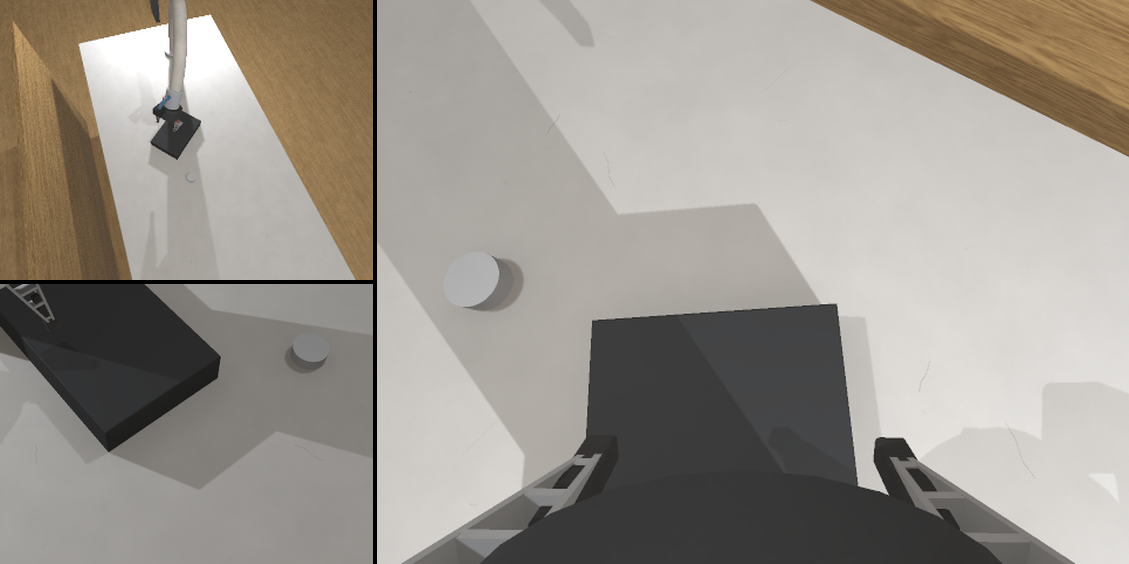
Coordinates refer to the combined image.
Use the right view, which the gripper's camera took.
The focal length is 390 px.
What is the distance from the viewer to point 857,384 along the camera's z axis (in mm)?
217

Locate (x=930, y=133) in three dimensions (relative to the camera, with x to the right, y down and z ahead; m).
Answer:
(0.117, -0.098, 0.254)

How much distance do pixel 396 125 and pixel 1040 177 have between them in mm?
446

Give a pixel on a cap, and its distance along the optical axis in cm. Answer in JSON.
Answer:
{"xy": [478, 281], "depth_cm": 23.3}

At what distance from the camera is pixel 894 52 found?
27.3cm

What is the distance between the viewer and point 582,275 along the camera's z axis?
0.244 meters

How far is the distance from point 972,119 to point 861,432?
0.698ft

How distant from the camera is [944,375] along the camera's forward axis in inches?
8.46

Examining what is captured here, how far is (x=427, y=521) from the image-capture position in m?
0.212

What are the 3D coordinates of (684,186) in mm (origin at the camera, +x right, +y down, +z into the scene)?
(-45, -63, 256)

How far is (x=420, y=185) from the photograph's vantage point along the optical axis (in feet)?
0.884

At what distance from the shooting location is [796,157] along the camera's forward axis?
0.256 metres

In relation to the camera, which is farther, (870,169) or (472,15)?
(472,15)

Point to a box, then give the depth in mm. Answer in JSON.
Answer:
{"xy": [723, 394], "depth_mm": 186}

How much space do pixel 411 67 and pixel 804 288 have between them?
34.5 centimetres

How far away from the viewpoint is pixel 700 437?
0.596 feet

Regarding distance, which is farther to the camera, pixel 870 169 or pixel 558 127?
pixel 558 127

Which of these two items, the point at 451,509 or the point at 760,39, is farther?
the point at 760,39

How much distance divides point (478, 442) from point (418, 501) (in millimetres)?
43
